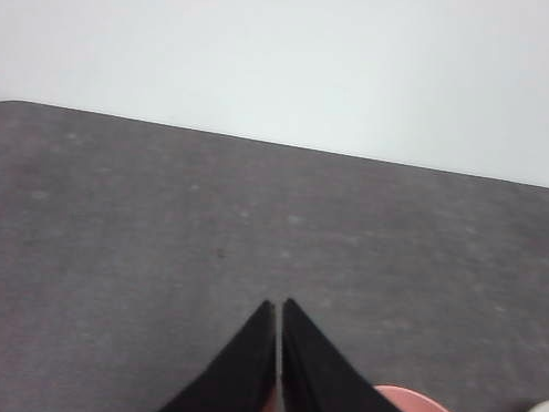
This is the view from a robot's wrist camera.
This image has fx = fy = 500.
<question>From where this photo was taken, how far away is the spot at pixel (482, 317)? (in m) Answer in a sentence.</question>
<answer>The spot at pixel (482, 317) sits about 0.585 m away.</answer>
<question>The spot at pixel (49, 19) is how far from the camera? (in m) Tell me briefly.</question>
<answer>Roughly 0.670 m from the viewpoint.</answer>
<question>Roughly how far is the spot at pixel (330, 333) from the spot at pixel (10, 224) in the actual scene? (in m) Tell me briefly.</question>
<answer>~0.352 m</answer>
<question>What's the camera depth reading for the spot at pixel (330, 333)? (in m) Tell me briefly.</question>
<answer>Depth: 0.511 m.</answer>
